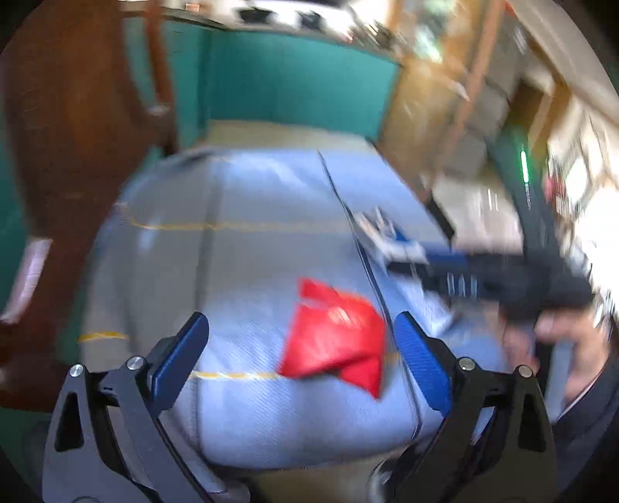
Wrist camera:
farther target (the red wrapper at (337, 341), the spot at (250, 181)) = The spot at (250, 181).
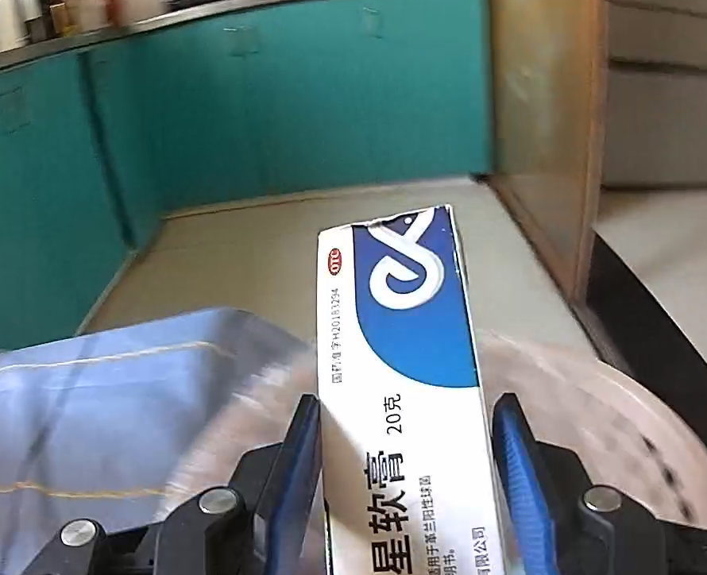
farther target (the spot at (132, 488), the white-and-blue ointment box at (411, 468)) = The spot at (132, 488).
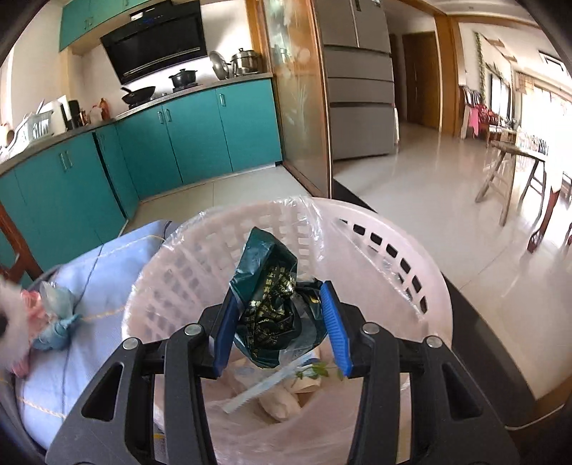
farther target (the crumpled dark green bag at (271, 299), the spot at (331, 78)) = The spot at (331, 78).
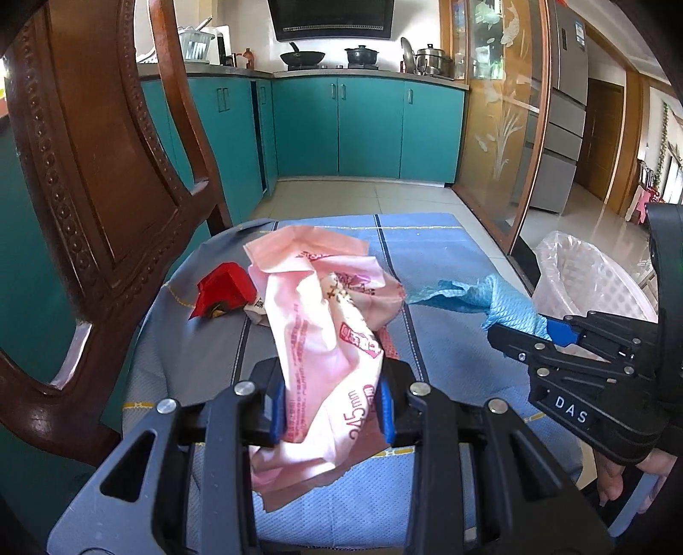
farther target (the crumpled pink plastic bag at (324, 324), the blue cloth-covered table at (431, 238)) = The blue cloth-covered table.
